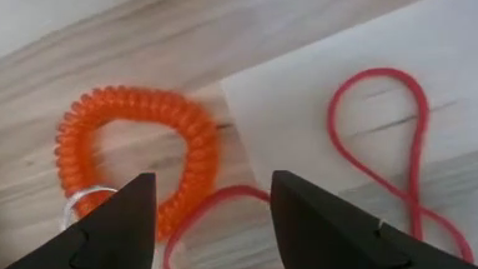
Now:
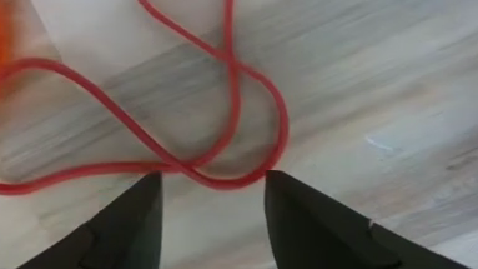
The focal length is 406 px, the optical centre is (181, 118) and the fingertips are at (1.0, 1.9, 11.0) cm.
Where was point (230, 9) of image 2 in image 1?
[416, 158]
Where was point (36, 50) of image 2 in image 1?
[237, 175]
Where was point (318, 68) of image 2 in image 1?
out of view
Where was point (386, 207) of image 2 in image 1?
out of view
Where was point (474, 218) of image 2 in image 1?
out of view
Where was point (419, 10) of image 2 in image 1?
out of view
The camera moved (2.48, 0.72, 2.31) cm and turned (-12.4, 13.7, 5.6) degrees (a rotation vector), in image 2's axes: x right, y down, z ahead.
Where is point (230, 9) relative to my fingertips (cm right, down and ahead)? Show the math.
Match in image 1: (416, 158)
Lens distortion: small
With the camera's turn undone = (416, 158) rotated by (12.4, -13.7, -5.6) degrees = (300, 53)
Shift in x = 300 - 230 = 70 px
Pixels from centre = 300 - 181 = 119 px
Depth = (focal length · move right - pixels from centre · move ahead) / shift = (406 · 2.48 - 119 · 2.31) / 70 = (1006.88 - 274.89) / 70 = 731.99 / 70 = 10.5 cm
Right of the camera = (x - centre x) · depth / focal length = (230 - 181) · 10.5 / 406 = 1.3 cm
Down from the camera = (y - centre y) · depth / focal length = (9 - 118) · 10.5 / 406 = -2.8 cm
Offset = (right, down, depth) - fingertips = (1.3, -2.8, 10.5) - (1.0, 1.9, 11.0) = (0.3, -4.7, -0.5) cm
Between the fingers? no
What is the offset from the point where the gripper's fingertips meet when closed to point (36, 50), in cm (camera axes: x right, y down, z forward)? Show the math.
Match in image 1: (237, 175)
Lens distortion: small
With the camera's turn undone = (237, 175) rotated by (12.4, -13.7, -5.6) degrees = (140, 85)
Shift in x = 140 - 36 = 104 px
Pixels from centre = 140 - 181 = -41 px
Depth = (focal length · move right - pixels from centre · move ahead) / shift = (406 · 2.48 - (-41) · 2.31) / 104 = (1006.88 - (-94.71)) / 104 = 1101.59 / 104 = 10.6 cm
Right of the camera = (x - centre x) · depth / focal length = (36 - 181) · 10.6 / 406 = -3.8 cm
Down from the camera = (y - centre y) · depth / focal length = (50 - 118) · 10.6 / 406 = -1.8 cm
Offset = (right, down, depth) - fingertips = (-3.8, -1.8, 10.6) - (1.0, 1.9, 11.0) = (-4.8, -3.7, -0.4) cm
Between the fingers? no
